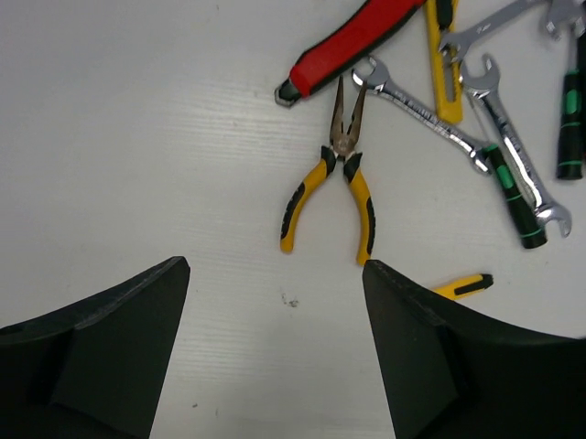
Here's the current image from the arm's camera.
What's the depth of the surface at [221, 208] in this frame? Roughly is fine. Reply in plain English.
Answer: Roughly 310 millimetres from the viewpoint.
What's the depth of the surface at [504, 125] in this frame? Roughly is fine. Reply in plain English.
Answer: Roughly 312 millimetres from the viewpoint.
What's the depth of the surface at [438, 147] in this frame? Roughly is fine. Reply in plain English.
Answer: Roughly 316 millimetres from the viewpoint.
